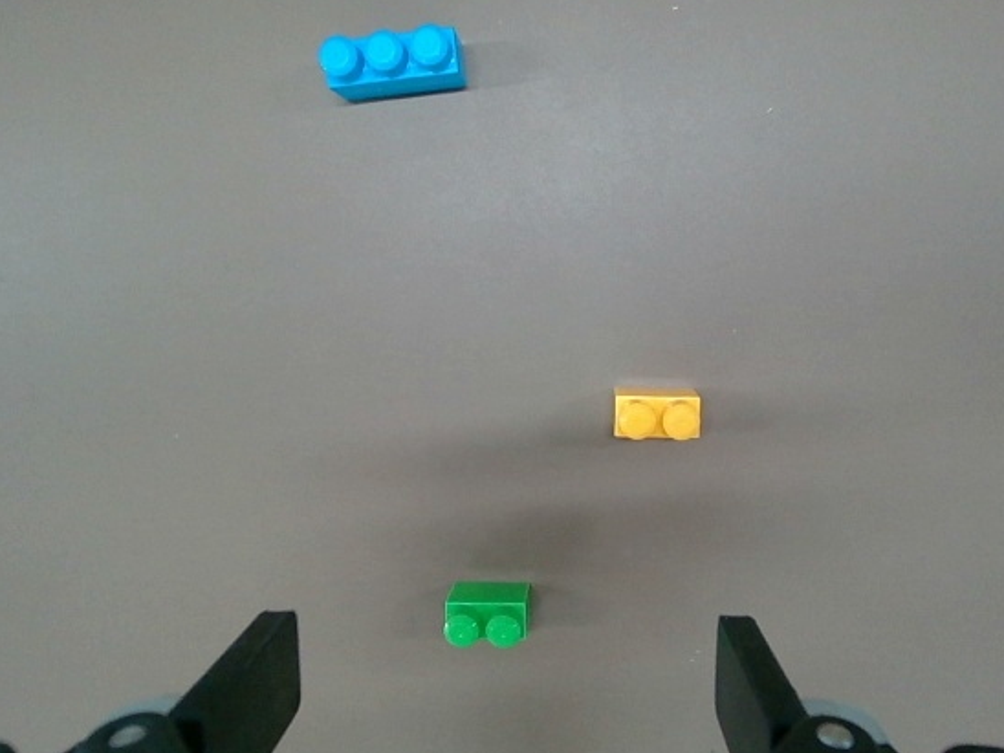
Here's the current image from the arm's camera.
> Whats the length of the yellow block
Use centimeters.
About 6.2 cm
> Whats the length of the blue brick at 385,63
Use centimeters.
About 9.5 cm
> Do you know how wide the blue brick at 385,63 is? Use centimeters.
About 4.7 cm
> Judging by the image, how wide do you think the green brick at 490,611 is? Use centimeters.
About 6.3 cm
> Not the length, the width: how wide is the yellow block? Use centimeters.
About 3.5 cm
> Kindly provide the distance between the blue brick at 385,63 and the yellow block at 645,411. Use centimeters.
About 30.1 cm
